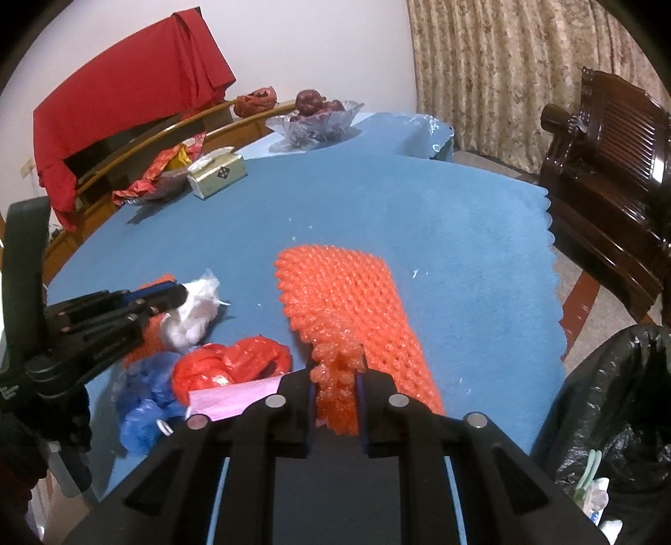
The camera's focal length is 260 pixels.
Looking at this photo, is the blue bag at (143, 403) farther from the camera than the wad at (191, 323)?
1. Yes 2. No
2.
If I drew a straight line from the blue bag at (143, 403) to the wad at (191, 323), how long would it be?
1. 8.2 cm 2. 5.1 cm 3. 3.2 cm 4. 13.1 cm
1.
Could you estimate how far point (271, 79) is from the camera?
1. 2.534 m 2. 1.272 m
2.
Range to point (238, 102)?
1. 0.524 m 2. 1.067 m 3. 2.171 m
2.
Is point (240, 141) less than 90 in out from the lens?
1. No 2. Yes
2.
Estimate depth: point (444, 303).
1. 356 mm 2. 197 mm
2.
